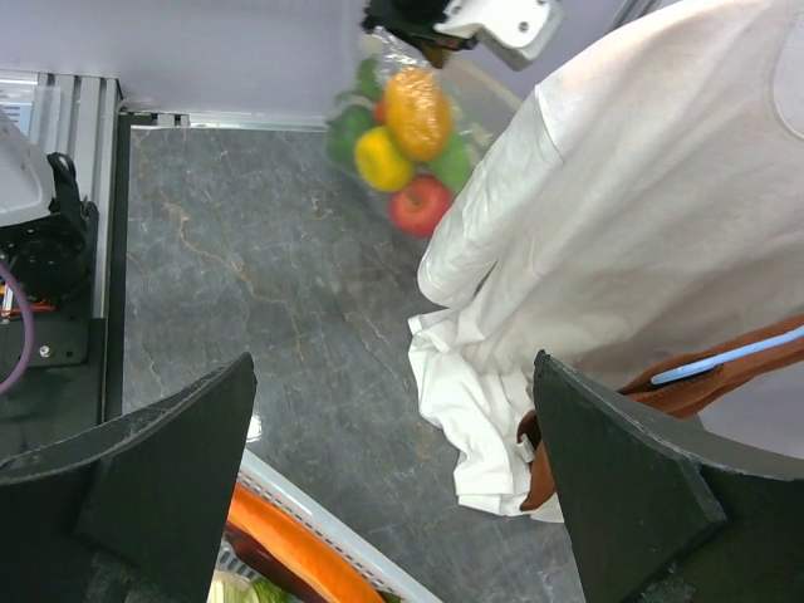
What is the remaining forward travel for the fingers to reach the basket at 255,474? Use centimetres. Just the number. 7.0
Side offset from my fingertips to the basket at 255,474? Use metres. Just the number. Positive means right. -0.113
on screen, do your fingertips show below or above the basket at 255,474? above
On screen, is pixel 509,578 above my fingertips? no
